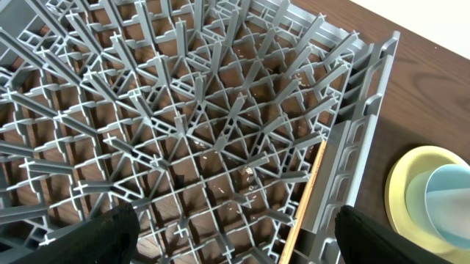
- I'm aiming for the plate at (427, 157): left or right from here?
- Right.
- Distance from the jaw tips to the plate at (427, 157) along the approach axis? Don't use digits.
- Twenty-six centimetres.
